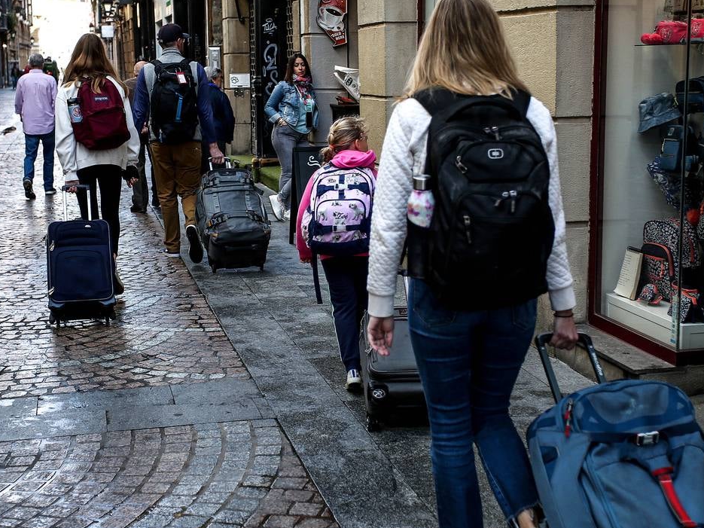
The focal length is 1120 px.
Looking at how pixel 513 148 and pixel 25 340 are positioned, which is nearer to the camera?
pixel 513 148

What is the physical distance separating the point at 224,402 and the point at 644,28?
3060 millimetres

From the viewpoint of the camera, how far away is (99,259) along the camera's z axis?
7657mm

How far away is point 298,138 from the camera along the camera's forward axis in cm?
1269

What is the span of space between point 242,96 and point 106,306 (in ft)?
39.0

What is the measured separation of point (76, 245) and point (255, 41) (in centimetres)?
972

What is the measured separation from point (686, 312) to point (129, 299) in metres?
4.38

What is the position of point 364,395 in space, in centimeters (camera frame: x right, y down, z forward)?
(6, 64, 545)

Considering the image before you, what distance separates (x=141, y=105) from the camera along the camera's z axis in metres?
9.68

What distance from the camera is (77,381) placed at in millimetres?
6279

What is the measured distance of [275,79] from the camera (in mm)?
16923

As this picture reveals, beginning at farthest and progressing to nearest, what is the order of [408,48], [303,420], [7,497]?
[408,48]
[303,420]
[7,497]

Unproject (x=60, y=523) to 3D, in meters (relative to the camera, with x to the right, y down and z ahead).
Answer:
(-1.11, 0.99, 4.29)

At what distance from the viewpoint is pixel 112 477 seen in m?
4.78

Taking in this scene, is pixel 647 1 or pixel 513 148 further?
pixel 647 1

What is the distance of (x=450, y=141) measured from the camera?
3072mm

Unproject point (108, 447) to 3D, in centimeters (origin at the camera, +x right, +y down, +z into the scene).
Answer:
(-111, 84, 515)

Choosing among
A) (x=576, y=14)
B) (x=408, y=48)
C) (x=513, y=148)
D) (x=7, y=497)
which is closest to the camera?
(x=513, y=148)

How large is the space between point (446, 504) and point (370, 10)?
756 cm

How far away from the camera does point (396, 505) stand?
434 centimetres

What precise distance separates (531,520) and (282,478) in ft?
5.18

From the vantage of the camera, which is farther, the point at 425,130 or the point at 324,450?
the point at 324,450

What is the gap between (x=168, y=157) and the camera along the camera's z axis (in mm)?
9865
